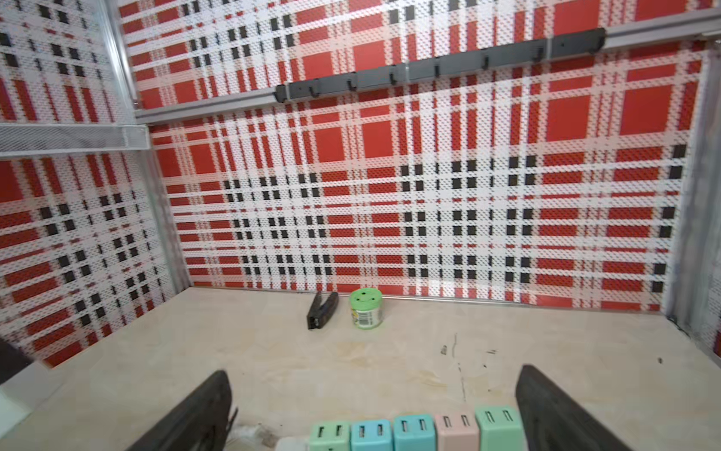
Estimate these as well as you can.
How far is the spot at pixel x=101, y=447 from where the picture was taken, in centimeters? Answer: 40.5
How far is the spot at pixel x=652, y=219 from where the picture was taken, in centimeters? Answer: 51.1
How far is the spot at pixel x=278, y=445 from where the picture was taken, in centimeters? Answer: 33.9
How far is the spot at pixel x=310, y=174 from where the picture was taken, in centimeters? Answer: 70.8
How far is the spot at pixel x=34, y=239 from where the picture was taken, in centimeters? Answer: 60.9
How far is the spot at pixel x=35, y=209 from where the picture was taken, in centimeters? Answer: 61.0
